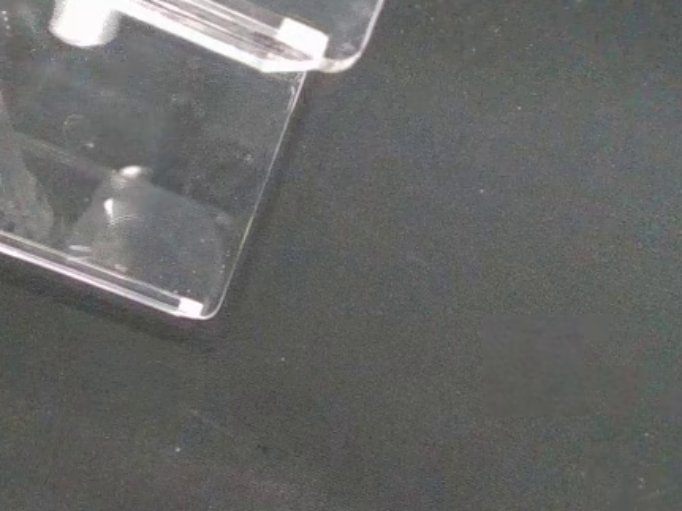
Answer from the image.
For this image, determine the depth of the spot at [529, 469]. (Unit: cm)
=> 31.3 cm
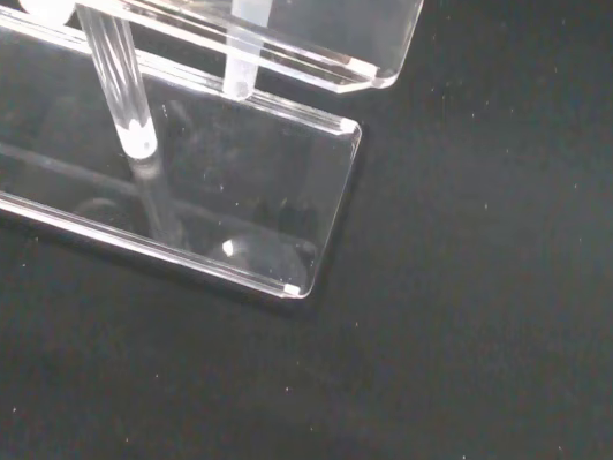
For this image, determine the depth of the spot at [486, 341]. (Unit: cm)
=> 32.5 cm
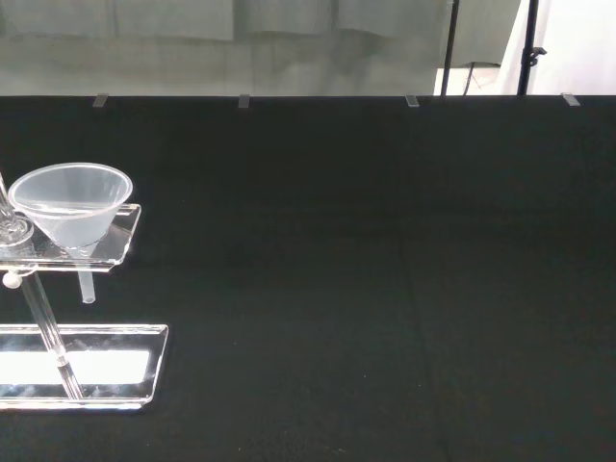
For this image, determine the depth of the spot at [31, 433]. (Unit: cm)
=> 53.8 cm
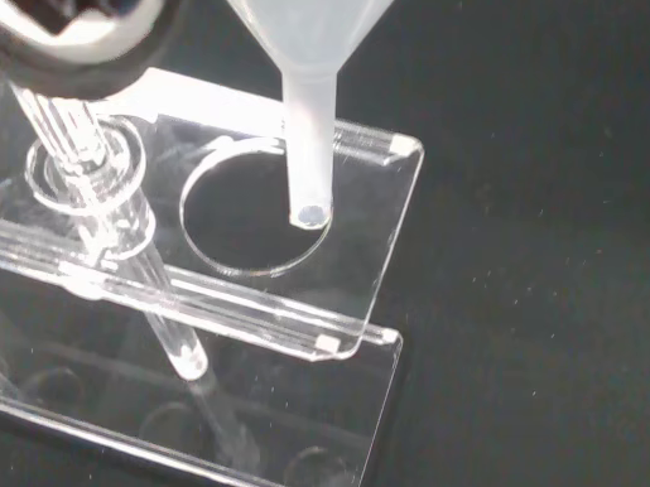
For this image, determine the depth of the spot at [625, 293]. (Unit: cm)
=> 40.6 cm
